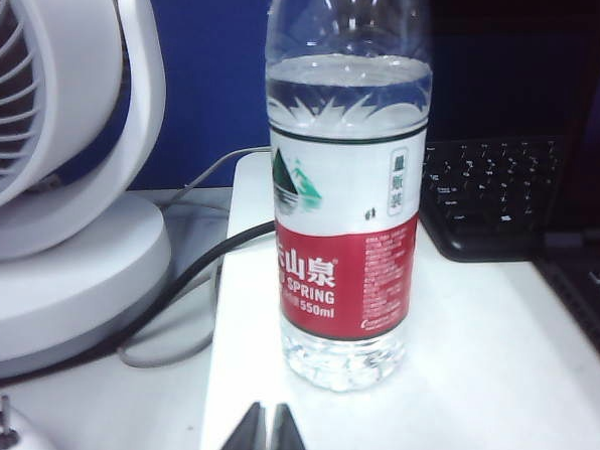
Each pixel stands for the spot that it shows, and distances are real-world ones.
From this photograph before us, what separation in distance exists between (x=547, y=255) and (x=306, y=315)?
183 mm

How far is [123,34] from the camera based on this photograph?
0.319 m

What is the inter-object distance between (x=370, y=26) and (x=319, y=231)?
0.073 metres

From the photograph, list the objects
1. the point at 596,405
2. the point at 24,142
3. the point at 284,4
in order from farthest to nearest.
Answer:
the point at 24,142 → the point at 596,405 → the point at 284,4

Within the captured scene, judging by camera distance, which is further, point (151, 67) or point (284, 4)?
point (151, 67)

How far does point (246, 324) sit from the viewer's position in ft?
0.842

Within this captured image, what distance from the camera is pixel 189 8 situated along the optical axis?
1.505 ft

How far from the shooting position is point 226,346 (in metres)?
0.243

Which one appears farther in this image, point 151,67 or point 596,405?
point 151,67

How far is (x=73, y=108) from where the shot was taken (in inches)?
10.30

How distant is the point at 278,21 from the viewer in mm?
157

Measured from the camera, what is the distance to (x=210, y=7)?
0.459m

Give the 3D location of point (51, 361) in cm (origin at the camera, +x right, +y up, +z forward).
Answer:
(-15.6, -8.6, 29.4)

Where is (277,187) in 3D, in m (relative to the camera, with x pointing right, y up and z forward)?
(-0.009, 0.015, 0.180)

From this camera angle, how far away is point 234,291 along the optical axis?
0.283m

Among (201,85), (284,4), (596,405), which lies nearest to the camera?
(284,4)

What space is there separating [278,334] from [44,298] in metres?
0.150

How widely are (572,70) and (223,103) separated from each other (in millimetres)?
384

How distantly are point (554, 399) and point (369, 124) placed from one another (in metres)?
0.159

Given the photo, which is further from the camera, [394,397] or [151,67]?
[151,67]

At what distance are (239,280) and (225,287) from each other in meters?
0.010

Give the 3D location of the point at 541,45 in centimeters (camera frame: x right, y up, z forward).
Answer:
(25.5, 19.0, 47.8)

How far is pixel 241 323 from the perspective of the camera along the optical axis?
25.7cm
